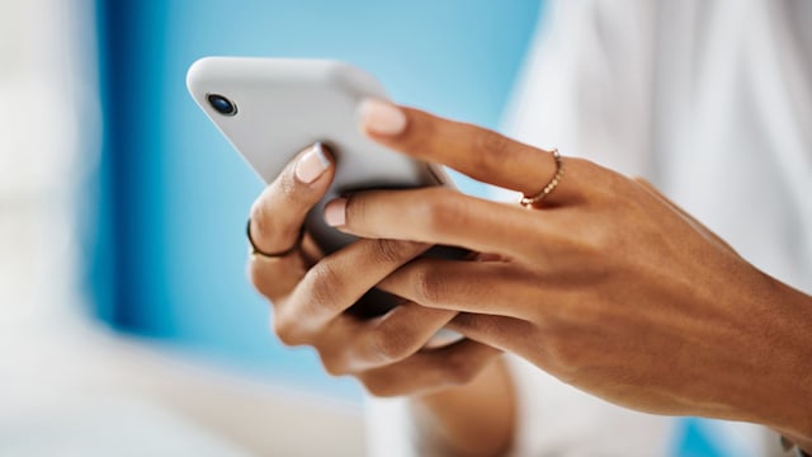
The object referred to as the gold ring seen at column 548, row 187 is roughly 19 mm long.
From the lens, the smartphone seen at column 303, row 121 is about 416 mm away.
